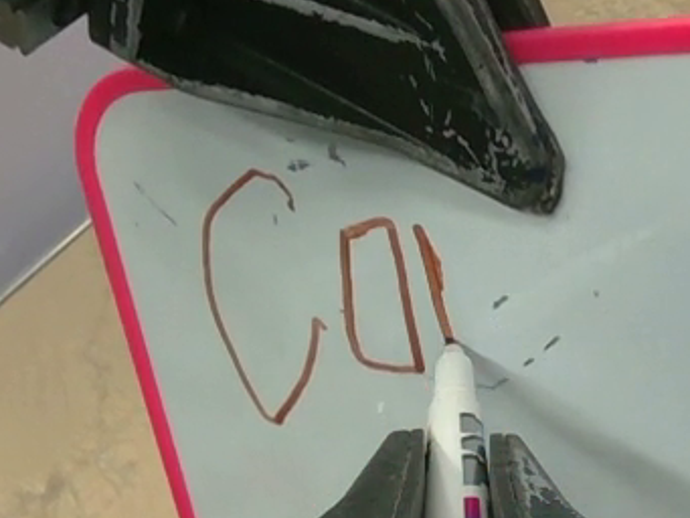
**Question:** How far into the scene is the marker at pixel x=458, y=425, counting from the camera (cm)? Number only.
**Answer:** 13.9

**Question:** Depth of the point at x=164, y=347 from the viewer (cm)? Number only.
**Answer:** 23.5

**Question:** Tell me the distance from the viewpoint to the point at x=39, y=377. Report lengths in cm. Number only.
**Answer:** 59.9

